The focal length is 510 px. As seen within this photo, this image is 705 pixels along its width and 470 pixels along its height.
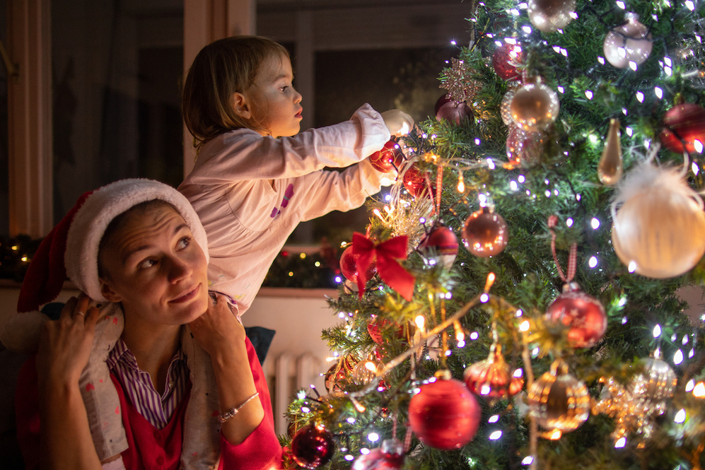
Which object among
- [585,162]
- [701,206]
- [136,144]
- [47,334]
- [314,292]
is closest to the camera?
[701,206]

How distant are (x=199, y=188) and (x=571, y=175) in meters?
0.73

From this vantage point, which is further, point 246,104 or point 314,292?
point 314,292

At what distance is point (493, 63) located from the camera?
82 cm

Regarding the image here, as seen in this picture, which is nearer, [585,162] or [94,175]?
[585,162]

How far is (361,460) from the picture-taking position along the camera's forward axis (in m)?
0.67

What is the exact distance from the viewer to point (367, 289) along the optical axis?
95cm

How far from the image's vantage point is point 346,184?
112 cm

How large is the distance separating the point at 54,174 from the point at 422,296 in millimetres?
2107

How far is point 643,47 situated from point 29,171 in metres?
2.33

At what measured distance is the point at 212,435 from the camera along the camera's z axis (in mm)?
935

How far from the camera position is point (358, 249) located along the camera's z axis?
753 mm

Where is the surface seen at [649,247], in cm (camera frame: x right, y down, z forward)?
(32, 1, 53)

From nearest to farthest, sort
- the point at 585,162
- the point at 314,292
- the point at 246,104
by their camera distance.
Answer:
the point at 585,162, the point at 246,104, the point at 314,292

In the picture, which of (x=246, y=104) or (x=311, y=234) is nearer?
(x=246, y=104)

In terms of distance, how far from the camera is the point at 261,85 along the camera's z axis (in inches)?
42.6

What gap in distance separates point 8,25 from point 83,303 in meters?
1.90

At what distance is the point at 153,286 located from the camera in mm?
854

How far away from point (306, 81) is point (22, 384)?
149 cm

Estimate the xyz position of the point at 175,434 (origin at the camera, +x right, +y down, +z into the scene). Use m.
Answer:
(-0.32, 0.37, 0.94)

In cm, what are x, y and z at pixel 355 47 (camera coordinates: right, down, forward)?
(1, -74, 203)

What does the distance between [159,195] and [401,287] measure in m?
0.46

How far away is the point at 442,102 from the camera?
1.04 meters
